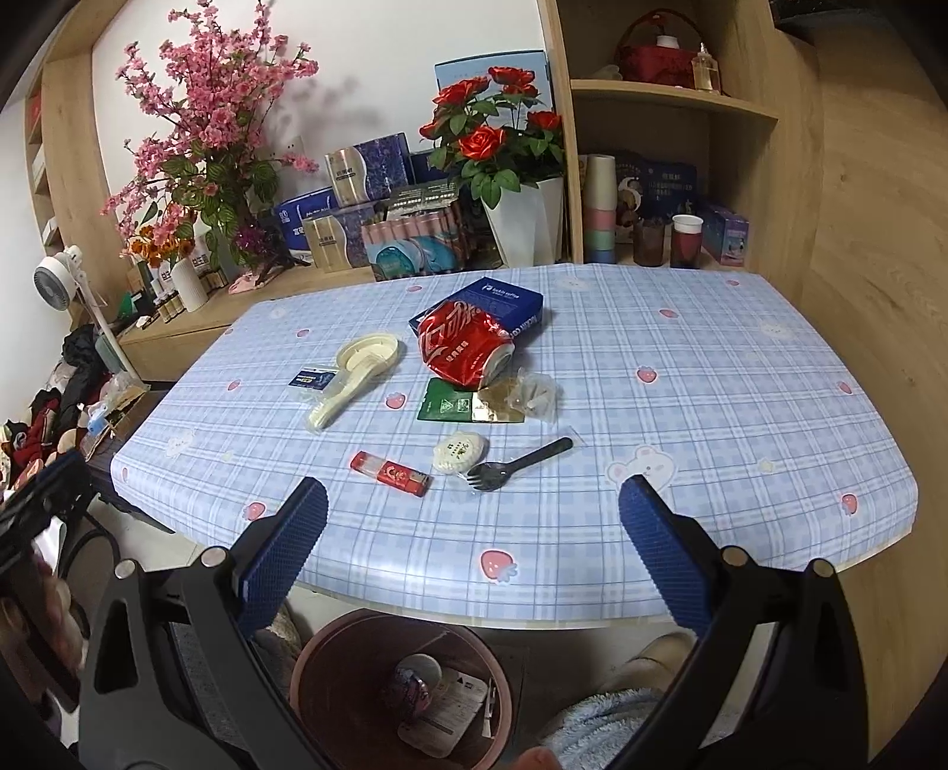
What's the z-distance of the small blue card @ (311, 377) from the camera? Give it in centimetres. I'd say 44.6 cm.
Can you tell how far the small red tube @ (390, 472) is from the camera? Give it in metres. Looks like 0.331 m.
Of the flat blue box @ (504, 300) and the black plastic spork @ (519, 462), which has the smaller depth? Should be the black plastic spork.
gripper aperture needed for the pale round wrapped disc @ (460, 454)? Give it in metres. I'd put it at 0.049 m.
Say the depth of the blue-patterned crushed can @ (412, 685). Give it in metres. The depth is 0.416 m.
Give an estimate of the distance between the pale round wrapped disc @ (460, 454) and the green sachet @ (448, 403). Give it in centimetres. My estimate is 6.9 cm.
